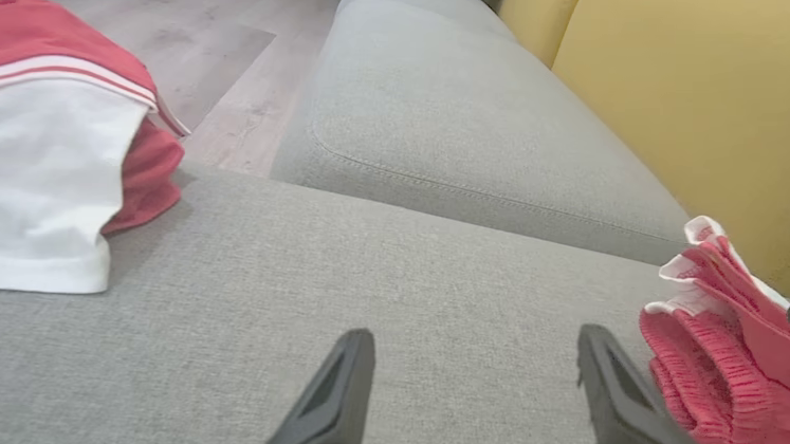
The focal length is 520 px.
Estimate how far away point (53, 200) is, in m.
0.232
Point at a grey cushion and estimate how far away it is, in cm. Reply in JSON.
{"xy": [442, 129], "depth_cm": 62.2}
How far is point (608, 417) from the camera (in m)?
0.084
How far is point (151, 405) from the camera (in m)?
0.192
